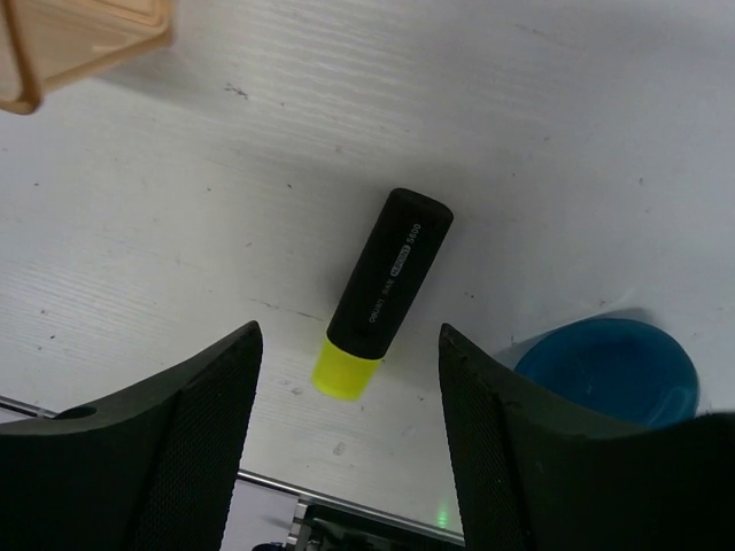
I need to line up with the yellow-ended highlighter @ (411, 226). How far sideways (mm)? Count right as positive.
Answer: 21
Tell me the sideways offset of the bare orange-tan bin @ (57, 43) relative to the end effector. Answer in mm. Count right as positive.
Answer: -98
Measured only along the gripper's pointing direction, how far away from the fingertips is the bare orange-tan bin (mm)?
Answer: 75
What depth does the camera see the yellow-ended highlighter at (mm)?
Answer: 159
